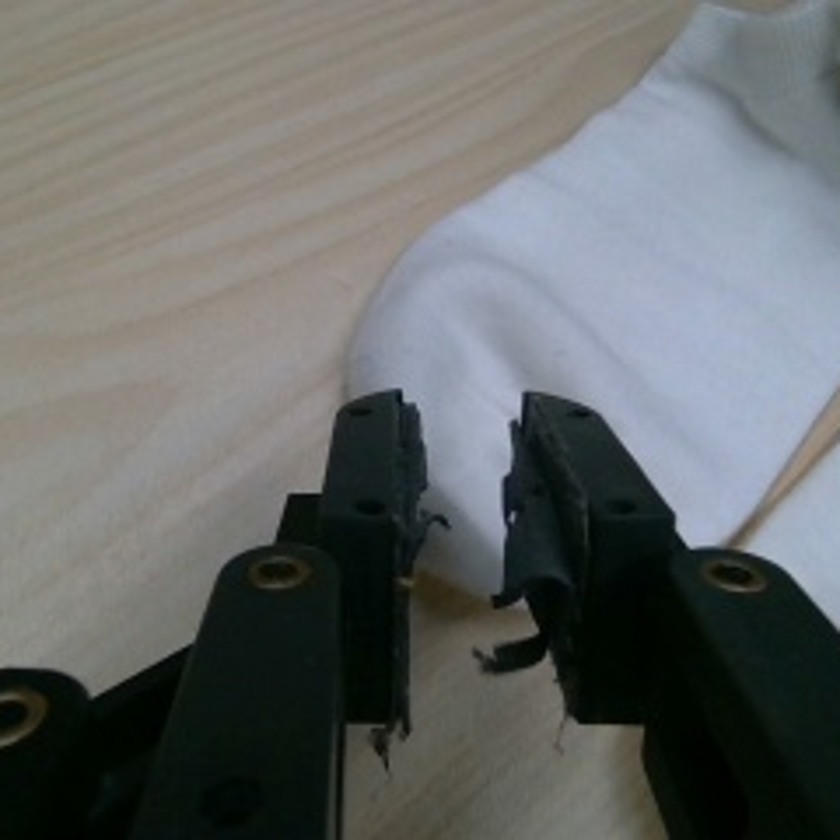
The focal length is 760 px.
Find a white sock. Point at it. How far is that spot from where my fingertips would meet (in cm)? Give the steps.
Where the fingertips would meet: at (464, 470), depth: about 11.4 cm
White sock: at (673, 274), depth: about 16.1 cm
Ahead = object depth - fingertip depth = 16.1 - 11.4 = 4.7 cm
Right of the fingertips: about 4.9 cm
Down from the fingertips: about -3.8 cm
Total distance = sqrt(ahead^2 + right^2 + down^2) = sqrt(4.7^2 + 4.9^2 + (-3.8)^2) = 7.8 cm
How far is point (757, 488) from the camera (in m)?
0.138
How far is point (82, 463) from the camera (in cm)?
12.3
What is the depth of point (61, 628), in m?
0.111
